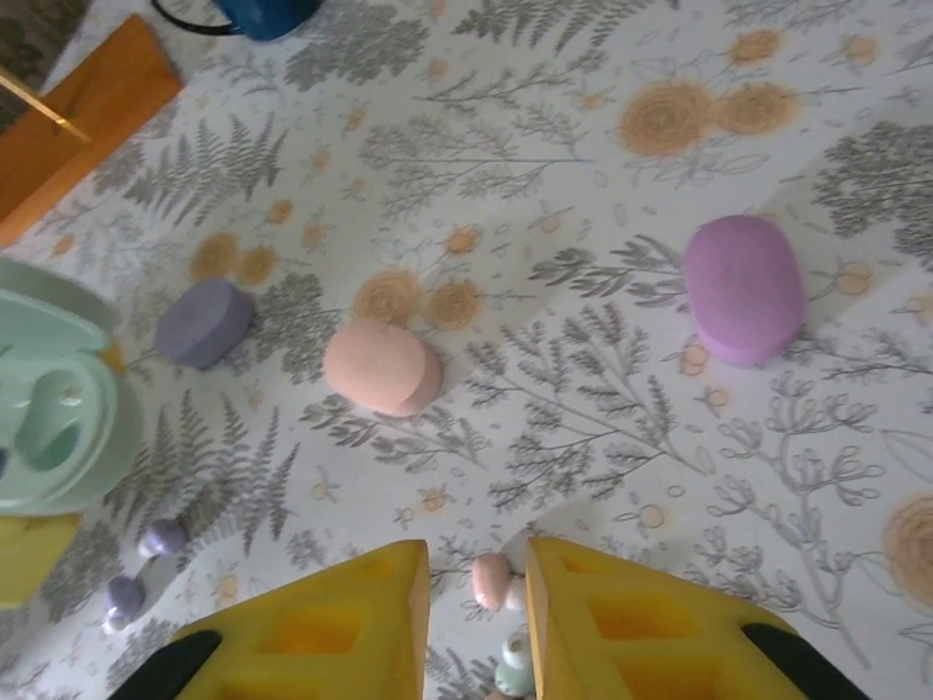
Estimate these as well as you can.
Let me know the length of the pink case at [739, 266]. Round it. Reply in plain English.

Looks like 6 centimeters.

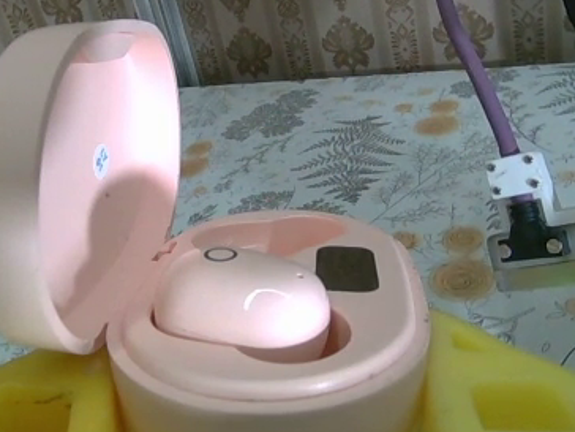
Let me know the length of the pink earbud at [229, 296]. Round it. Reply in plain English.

Looks like 2 centimeters.

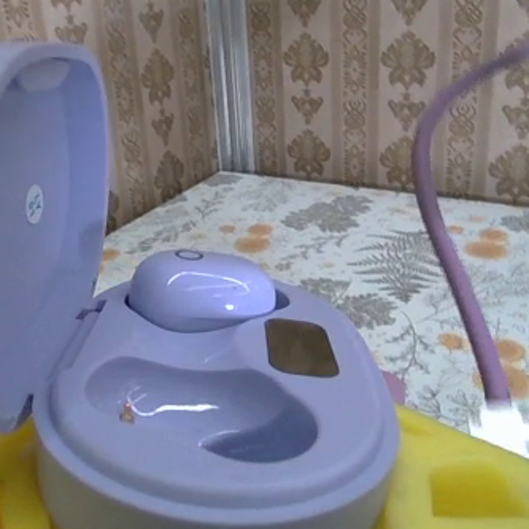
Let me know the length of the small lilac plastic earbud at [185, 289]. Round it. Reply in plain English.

Looks like 2 centimeters.

